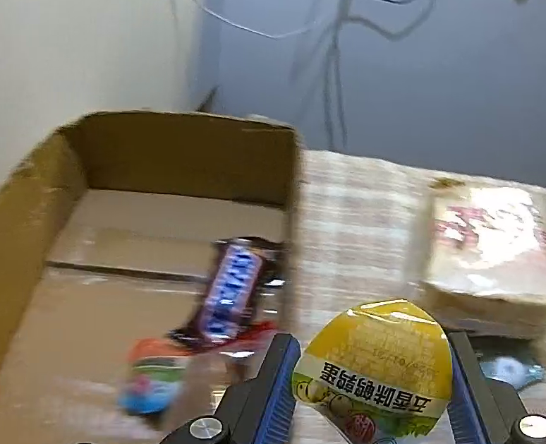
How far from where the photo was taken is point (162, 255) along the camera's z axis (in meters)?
0.26

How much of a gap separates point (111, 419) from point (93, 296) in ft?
0.26

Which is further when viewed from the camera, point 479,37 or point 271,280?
point 479,37

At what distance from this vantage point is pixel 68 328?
21.9cm

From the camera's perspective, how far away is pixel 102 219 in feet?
0.92

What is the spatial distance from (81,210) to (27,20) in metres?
0.14

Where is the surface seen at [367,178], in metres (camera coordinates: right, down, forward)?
(0.072, -0.034, 0.330)

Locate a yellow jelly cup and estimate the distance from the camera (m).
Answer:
(371, 386), 0.099 m

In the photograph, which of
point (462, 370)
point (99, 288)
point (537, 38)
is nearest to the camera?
point (462, 370)

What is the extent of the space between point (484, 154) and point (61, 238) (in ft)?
2.37

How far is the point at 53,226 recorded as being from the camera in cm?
26.3

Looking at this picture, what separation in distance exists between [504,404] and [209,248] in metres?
0.21

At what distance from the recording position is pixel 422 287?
0.21 meters

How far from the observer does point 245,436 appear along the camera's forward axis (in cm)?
7.8

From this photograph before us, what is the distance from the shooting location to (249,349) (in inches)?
6.90

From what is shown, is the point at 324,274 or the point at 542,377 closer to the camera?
the point at 542,377

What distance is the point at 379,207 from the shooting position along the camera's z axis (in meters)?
0.31

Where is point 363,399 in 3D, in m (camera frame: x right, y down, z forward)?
(0.021, 0.044, 0.100)
